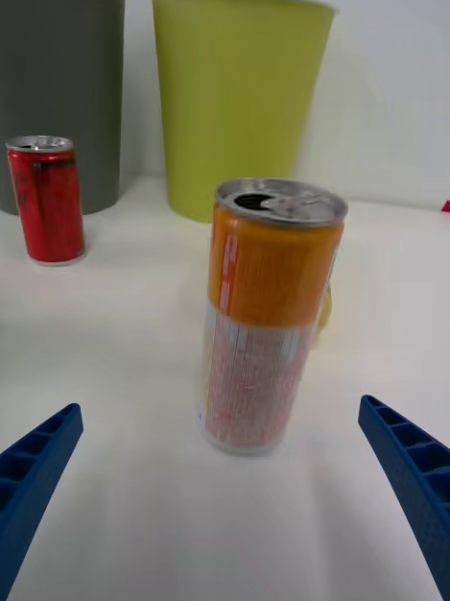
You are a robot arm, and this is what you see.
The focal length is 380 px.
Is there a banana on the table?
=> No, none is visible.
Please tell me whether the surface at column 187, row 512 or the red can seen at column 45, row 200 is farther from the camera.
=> the red can seen at column 45, row 200
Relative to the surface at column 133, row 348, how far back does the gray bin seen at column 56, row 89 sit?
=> roughly 0.098 metres
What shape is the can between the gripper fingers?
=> A tall cylinder
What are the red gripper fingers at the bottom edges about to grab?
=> The gripper fingers are blue, not red.
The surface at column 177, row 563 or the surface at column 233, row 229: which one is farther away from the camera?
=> the surface at column 177, row 563
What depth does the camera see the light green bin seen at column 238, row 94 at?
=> roughly 0.379 metres
